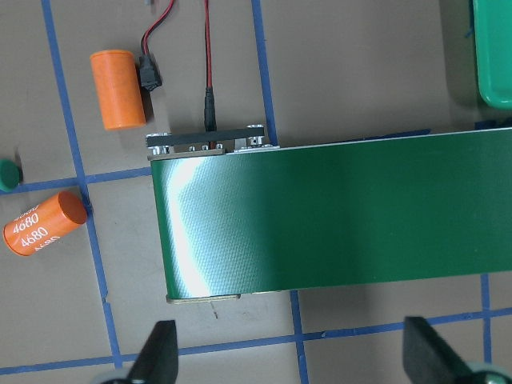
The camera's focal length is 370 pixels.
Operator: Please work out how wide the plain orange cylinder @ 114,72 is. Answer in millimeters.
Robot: Probably around 45mm.
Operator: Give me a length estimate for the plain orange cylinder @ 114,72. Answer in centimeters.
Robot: I'd say 8.2cm.
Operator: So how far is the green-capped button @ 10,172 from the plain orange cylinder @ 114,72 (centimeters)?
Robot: The distance is about 17.9cm.
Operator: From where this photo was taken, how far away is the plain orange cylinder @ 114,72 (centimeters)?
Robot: Maybe 39.5cm.
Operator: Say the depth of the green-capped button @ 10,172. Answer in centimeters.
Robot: That's 43.6cm.
